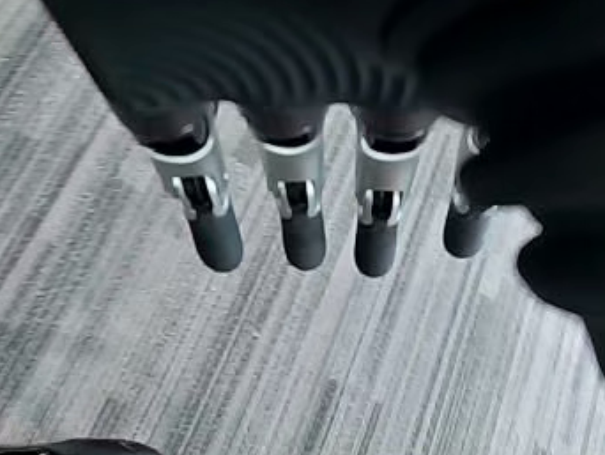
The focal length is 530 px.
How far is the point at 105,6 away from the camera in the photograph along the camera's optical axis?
0.246 ft

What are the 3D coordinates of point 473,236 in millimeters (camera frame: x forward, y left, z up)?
(177, -57, -3)

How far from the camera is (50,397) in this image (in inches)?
20.28

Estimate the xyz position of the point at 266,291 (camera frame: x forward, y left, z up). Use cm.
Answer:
(61.6, 4.2, -7.4)

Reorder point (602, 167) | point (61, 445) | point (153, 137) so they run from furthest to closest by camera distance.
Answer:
1. point (61, 445)
2. point (153, 137)
3. point (602, 167)

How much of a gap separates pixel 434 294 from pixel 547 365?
0.689 feet

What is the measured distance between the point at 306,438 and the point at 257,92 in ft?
1.829

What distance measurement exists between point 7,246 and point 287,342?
0.298 meters

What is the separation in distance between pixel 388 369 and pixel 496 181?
60.8cm

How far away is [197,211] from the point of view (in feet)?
0.504

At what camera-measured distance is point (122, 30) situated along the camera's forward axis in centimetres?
7.8

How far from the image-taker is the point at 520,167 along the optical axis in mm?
63

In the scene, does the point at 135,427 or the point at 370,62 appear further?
the point at 135,427

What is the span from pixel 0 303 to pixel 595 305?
0.576 meters

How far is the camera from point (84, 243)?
572mm

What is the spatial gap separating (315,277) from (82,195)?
267mm

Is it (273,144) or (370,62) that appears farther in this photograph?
(273,144)

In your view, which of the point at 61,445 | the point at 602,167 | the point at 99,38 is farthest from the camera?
the point at 61,445

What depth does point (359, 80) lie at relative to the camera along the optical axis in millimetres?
78

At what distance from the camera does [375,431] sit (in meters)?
0.610

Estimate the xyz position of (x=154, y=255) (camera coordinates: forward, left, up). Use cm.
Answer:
(58.7, 15.7, -3.3)

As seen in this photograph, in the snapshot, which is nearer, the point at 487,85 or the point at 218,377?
the point at 487,85

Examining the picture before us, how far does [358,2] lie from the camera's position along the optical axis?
0.066m
